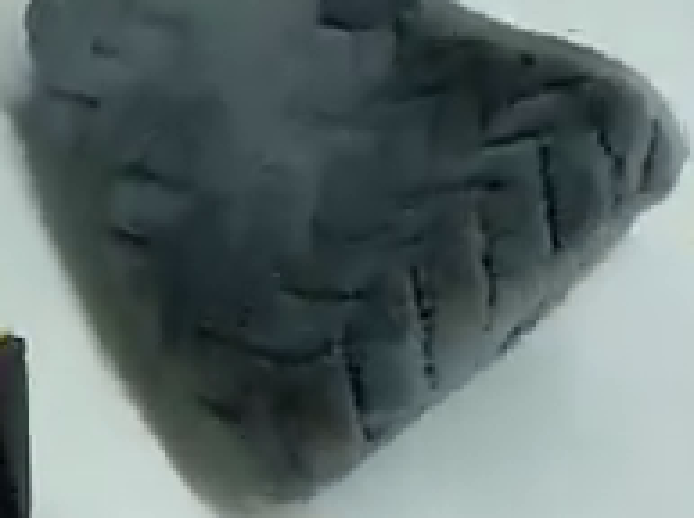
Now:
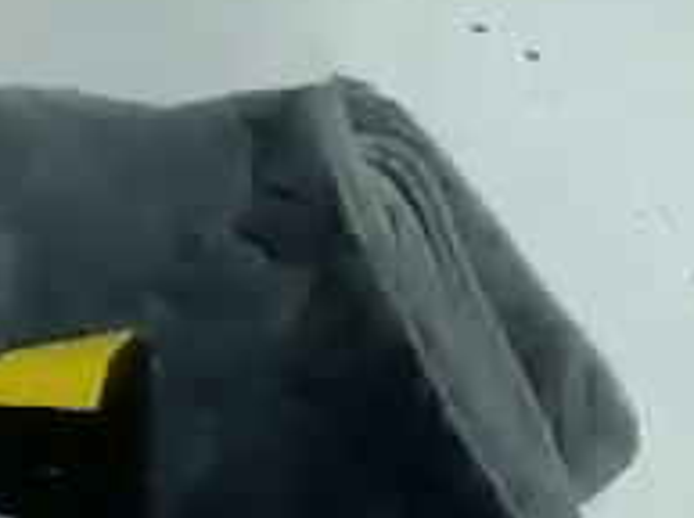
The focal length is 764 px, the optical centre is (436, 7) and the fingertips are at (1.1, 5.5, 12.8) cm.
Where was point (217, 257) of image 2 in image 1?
[308, 38]
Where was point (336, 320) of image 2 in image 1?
[414, 50]
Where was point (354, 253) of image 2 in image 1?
[417, 9]
